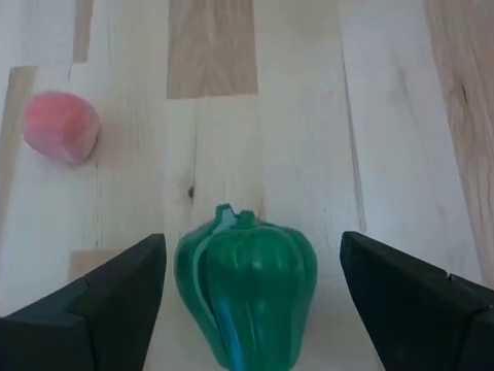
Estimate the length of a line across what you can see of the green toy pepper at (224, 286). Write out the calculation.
Actual size ≈ 4.6 cm
Edge pixels: (174, 274), (309, 307)
Size in the image = √((309 - 174)² + (307 - 274)²) = 139 px
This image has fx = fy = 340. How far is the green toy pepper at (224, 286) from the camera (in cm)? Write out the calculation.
Depth = focal length × actual size / size in the image = 340 × 4.6 / 139 = 11.3 cm
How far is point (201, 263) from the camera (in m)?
0.11
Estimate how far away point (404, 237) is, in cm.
14.2
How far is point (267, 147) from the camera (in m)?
0.16
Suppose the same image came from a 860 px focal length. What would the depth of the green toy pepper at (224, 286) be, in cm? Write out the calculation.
Depth = focal length × actual size / size in the image = 860 × 4.6 / 139 = 28.5 cm
